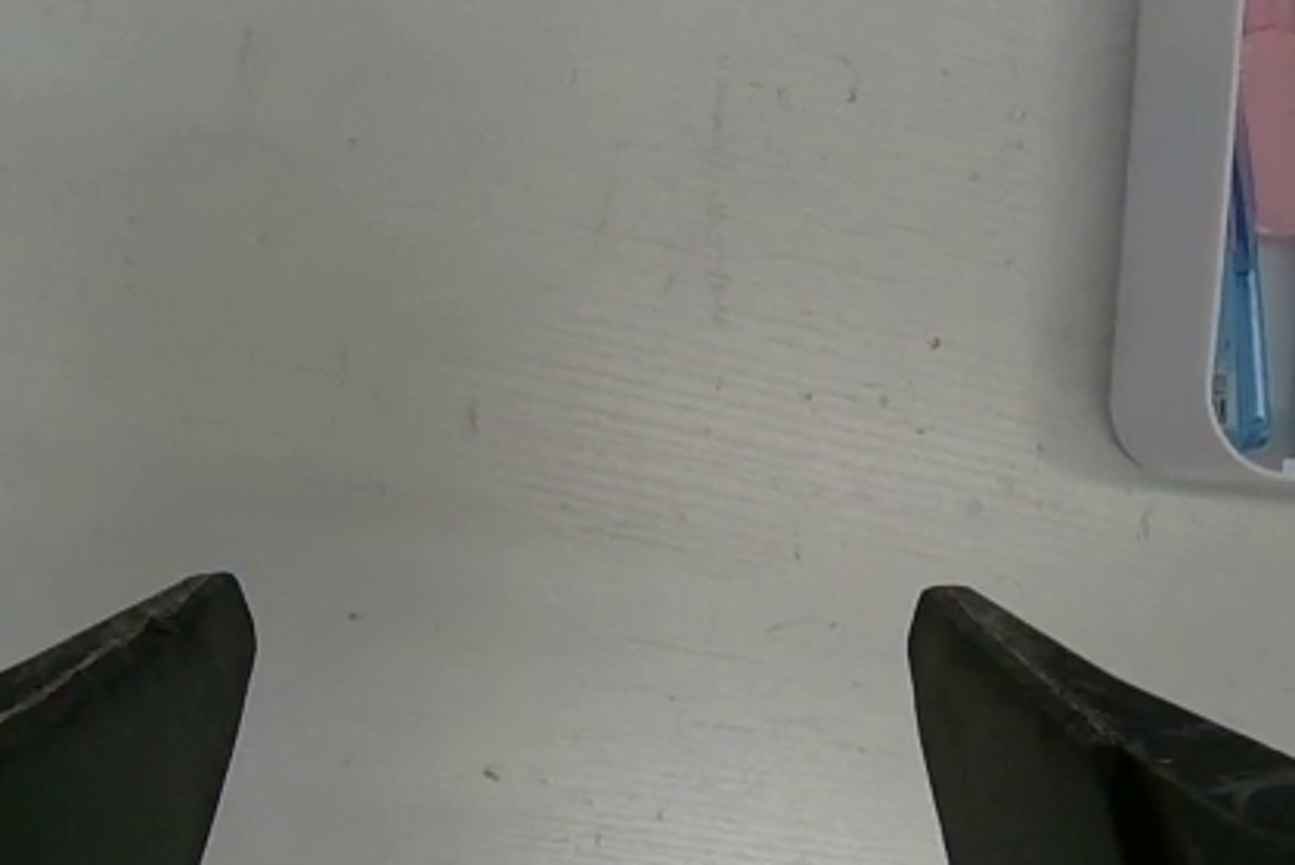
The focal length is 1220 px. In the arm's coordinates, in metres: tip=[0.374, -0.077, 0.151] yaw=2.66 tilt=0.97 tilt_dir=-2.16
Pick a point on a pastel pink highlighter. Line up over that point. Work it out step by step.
Pastel pink highlighter: pixel (1277, 103)
Where the gripper would land: (511, 589)
Offset right in the picture ~ 0.181 m
Offset up in the picture ~ 0.116 m
Picture right, in the arm's axes = (cos(yaw), sin(yaw)) = (cos(2.66), sin(2.66)) = (-0.886, 0.463)
Picture up, in the arm's axes = (-sin(yaw), cos(yaw)) = (-0.463, -0.886)
Move = offset right * picture right + offset up * picture up = 0.181 * (-0.886, 0.463) + 0.116 * (-0.463, -0.886) = (-0.214, -0.019) m
New position = tip + move = (0.374, -0.077) + (-0.214, -0.019) = (0.160, -0.096) m
Distance to move = sqrt((-0.214)**2 + (-0.019)**2) = 0.215 m
Lined up before the move (within 0.02 m)? 0.215 >= 0.02, so no
